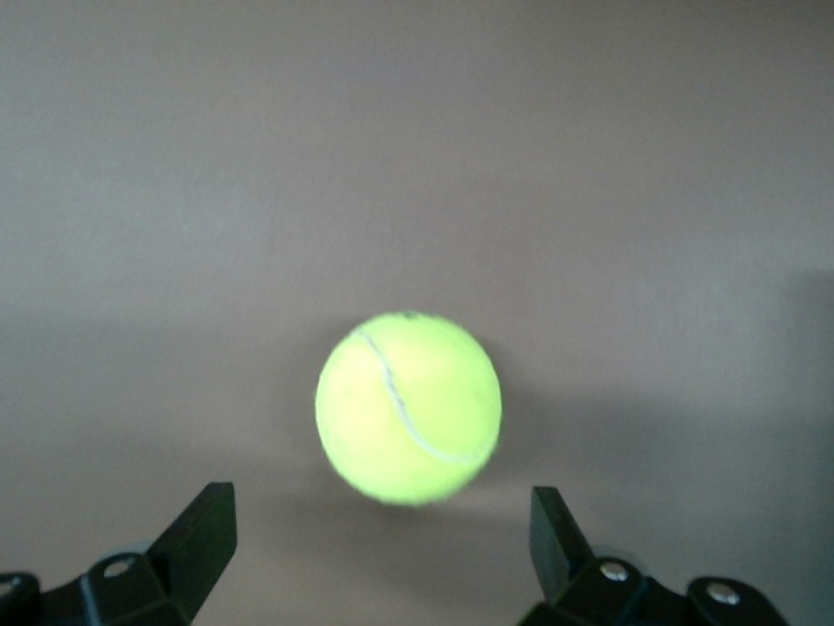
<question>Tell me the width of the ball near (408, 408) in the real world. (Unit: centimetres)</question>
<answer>6.9 centimetres or so.</answer>
